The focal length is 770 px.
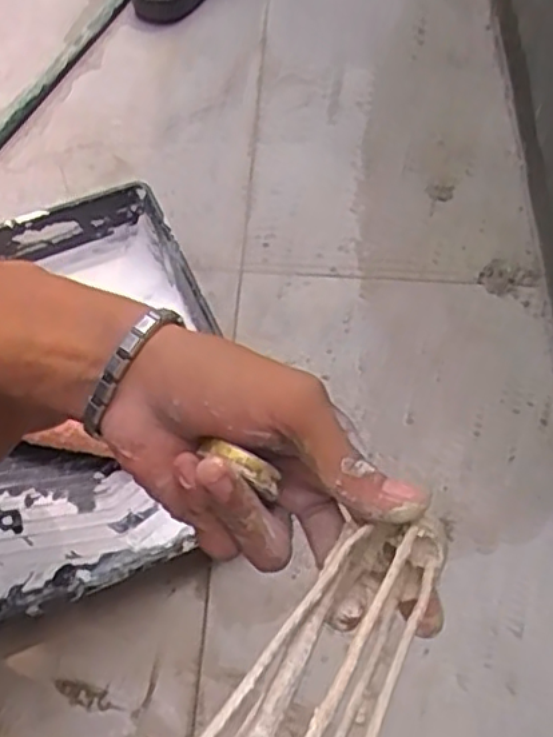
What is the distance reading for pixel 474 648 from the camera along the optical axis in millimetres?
601

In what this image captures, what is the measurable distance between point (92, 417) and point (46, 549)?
12.98 inches

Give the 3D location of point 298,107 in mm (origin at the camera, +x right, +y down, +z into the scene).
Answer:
(27, -325, 944)

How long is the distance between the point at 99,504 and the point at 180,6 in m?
0.69

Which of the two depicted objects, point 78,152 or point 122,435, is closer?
point 122,435

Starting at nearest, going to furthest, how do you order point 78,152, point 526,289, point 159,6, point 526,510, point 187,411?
1. point 187,411
2. point 526,510
3. point 526,289
4. point 78,152
5. point 159,6

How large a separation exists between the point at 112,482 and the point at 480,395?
0.34 meters

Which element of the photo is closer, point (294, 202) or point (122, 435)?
point (122, 435)

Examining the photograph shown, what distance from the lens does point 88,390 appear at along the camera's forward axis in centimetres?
32.4

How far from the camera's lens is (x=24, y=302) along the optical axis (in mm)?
336

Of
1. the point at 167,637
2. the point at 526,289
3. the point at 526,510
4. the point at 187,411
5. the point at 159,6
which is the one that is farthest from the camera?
the point at 159,6

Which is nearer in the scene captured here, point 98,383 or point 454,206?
point 98,383

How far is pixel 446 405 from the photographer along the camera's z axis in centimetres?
72.6

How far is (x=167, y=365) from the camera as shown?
307 millimetres

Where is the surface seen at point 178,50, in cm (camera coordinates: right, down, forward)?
(-12.8, -41.4, 97.8)

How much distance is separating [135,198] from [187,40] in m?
0.35

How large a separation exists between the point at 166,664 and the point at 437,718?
0.20m

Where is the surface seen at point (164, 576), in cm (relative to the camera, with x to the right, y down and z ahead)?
(-9.1, 16.8, 62.8)

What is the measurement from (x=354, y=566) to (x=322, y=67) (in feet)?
2.65

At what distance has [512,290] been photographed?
790 millimetres

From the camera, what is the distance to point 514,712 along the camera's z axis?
1.898 ft

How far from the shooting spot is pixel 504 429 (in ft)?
2.34

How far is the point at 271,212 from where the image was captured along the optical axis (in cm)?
83.9
